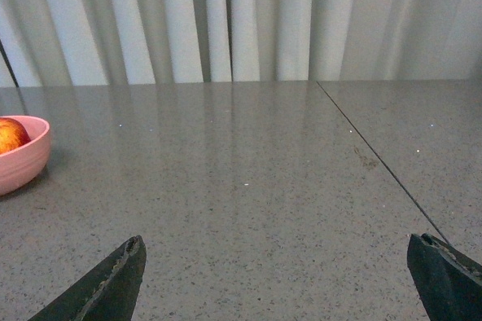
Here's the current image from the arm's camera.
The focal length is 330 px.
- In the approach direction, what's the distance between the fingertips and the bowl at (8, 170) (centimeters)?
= 19.5
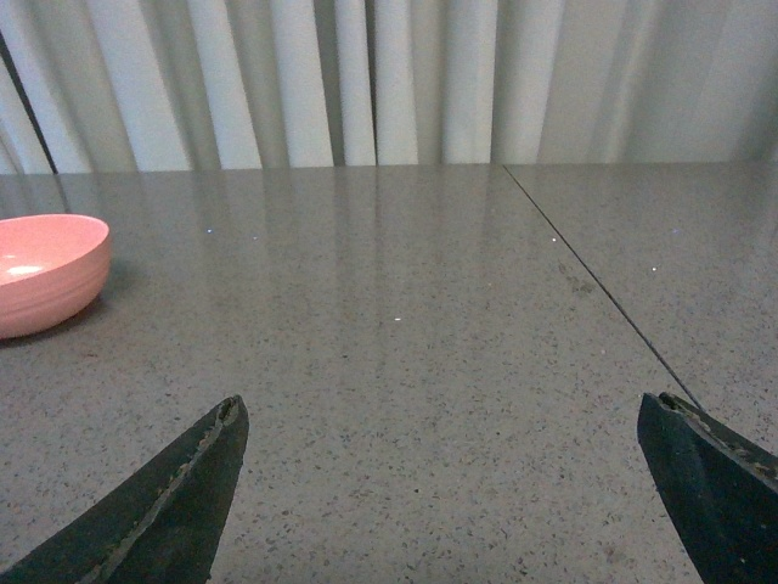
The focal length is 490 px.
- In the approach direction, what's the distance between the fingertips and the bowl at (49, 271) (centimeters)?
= 19.8
